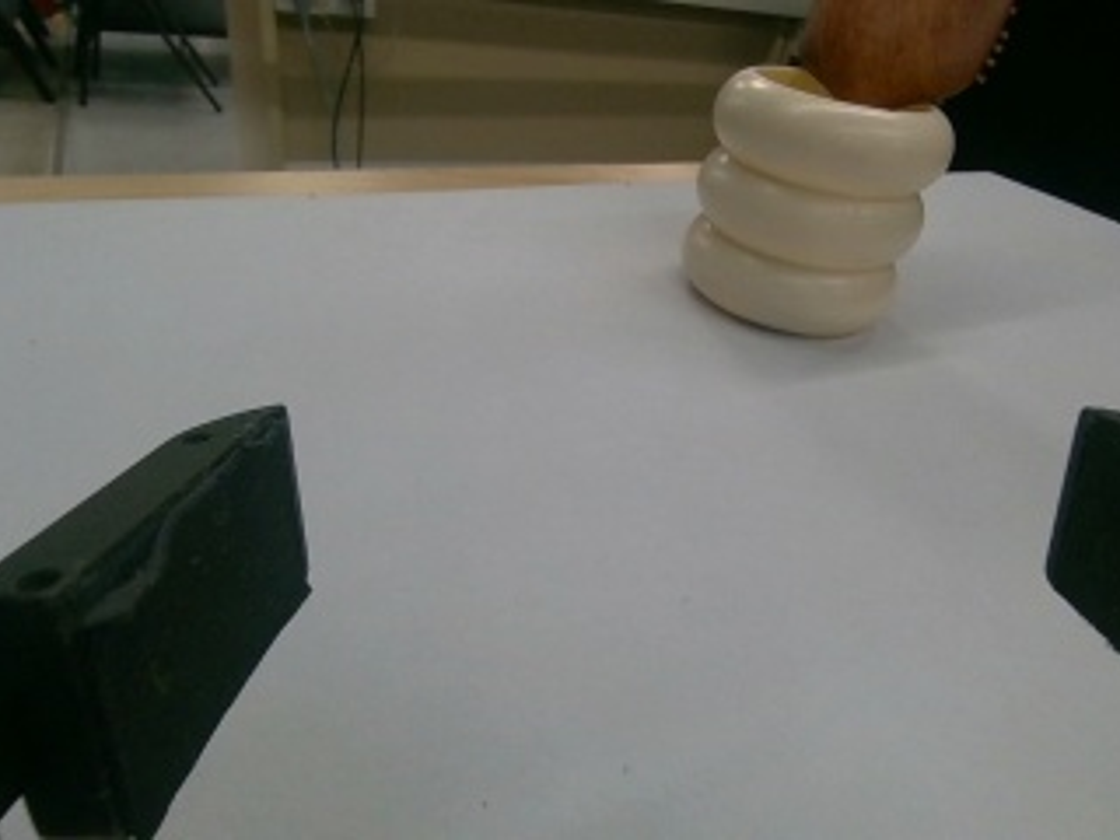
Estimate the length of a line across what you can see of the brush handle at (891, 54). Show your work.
Actual size ≈ 7.8 cm
Edge pixels: (803, 54), (992, 54)
Apparent size = 992 − 803 = 189 px
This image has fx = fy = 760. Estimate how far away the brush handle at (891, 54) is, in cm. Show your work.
Distance from the camera = focal length × actual size ÷ apparent size = 760 × 7.8 ÷ 189 = 31.4 cm
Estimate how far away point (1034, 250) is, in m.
0.517
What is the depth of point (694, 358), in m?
0.321
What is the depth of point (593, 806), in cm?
15.7
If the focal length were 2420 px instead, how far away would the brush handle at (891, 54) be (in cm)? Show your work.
Distance from the camera = focal length × actual size ÷ apparent size = 2420 × 7.8 ÷ 189 = 99.9 cm
